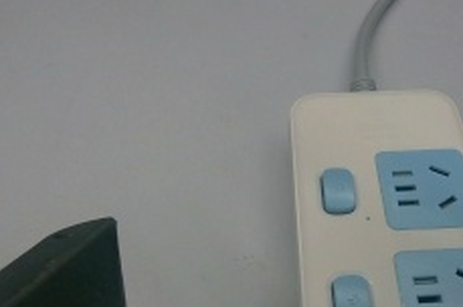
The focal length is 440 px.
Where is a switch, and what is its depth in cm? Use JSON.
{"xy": [350, 301], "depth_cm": 13.8}
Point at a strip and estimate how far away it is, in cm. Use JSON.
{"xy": [409, 267], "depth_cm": 14.4}
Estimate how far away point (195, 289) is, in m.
0.171
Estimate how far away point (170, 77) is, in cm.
23.0
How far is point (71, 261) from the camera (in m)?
0.074
